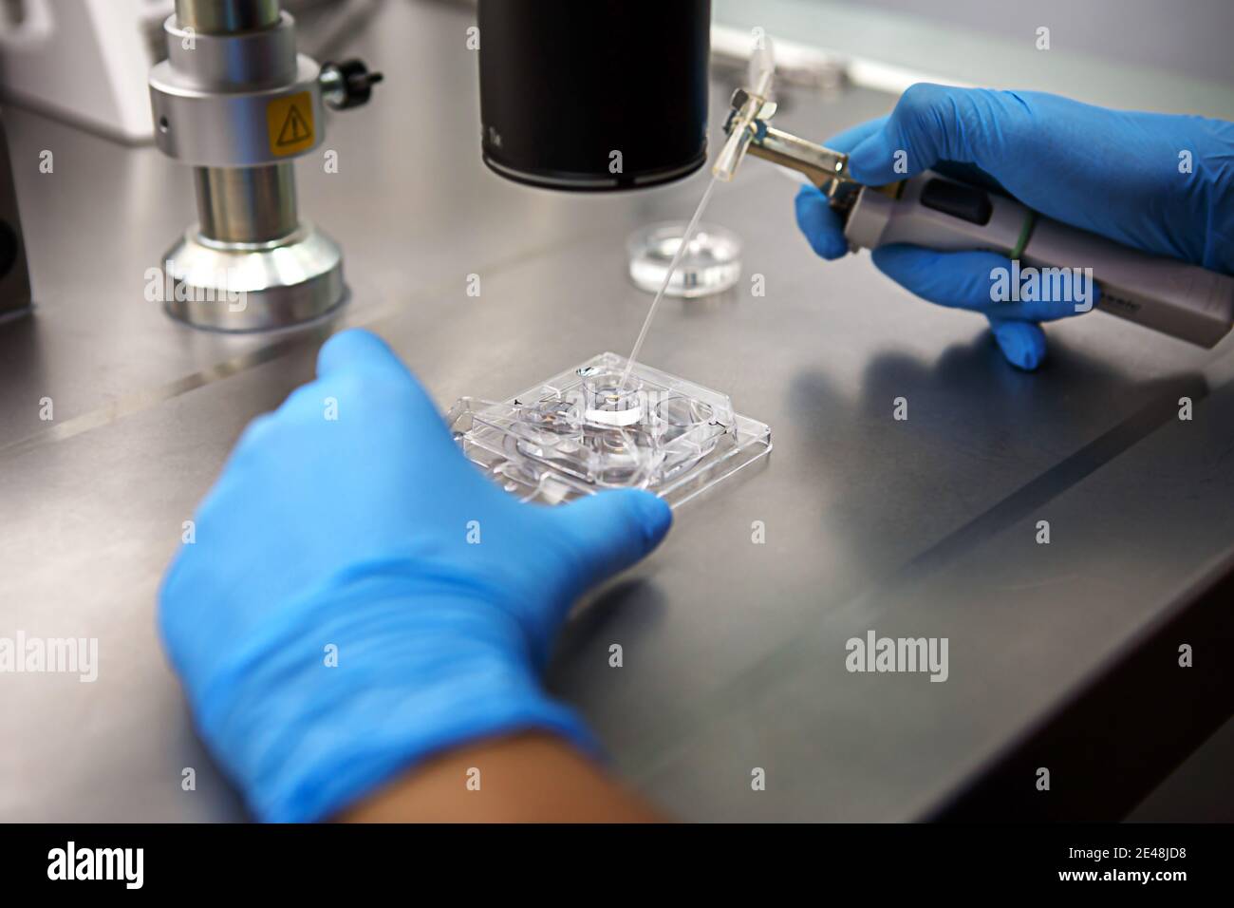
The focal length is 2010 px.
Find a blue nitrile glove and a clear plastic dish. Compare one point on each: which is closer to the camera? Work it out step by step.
Blue nitrile glove: pixel (374, 590), depth ≈ 45.5 cm
Clear plastic dish: pixel (607, 435), depth ≈ 56.9 cm
Comparison: 45.5 < 56.9
Closer: blue nitrile glove
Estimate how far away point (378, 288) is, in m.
0.683
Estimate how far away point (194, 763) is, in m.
0.463
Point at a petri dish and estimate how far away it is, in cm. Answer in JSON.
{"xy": [694, 266], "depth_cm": 68.1}
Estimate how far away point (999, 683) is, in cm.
48.6
